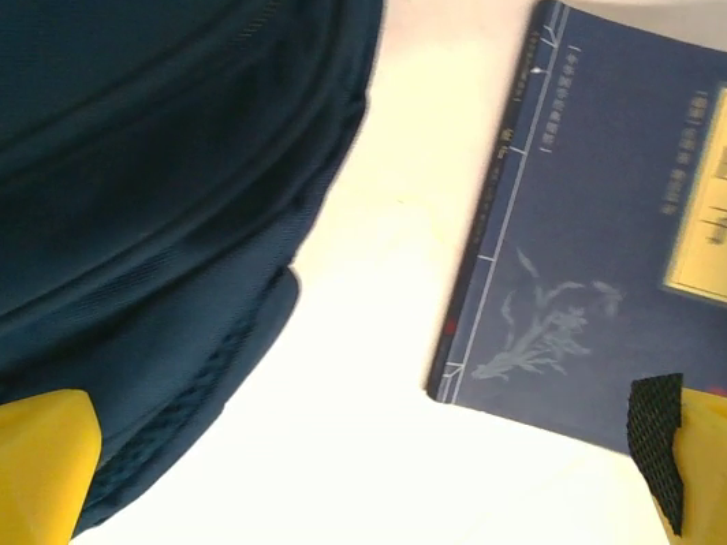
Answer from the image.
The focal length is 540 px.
Pointing the fingers straight at the backpack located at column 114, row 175 calls for a shift of 6.1 cm left and 2.3 cm up.
Straight-line range from the fingertips to the navy book: 21.3 cm.
In this image, the depth of the backpack is roughly 12.9 cm.
